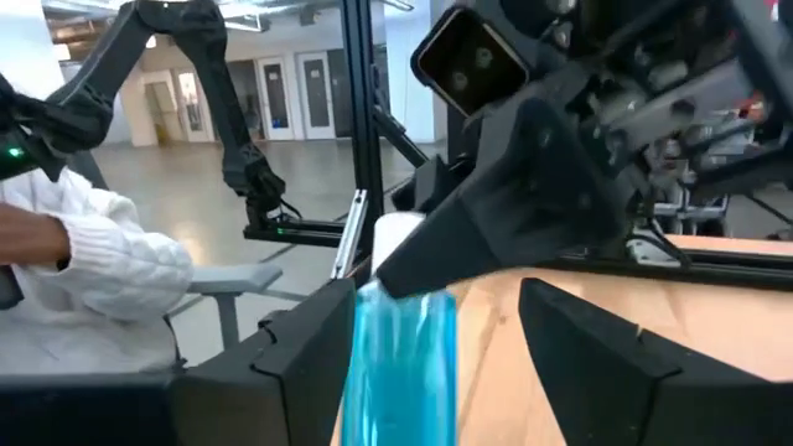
- Is the white cap less than 10 centimetres away from the gripper tips or not?
- Yes
